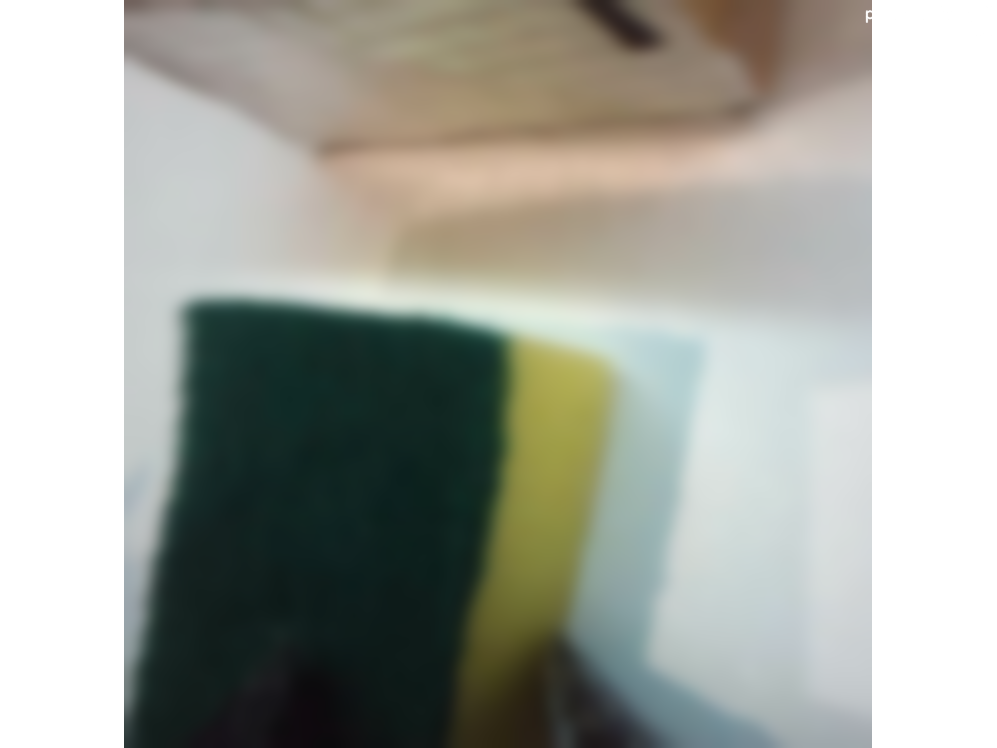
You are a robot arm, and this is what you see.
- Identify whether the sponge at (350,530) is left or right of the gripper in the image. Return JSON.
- {"answer": "left"}
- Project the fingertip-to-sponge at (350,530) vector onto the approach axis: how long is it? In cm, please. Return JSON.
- {"answer_cm": 0.5}
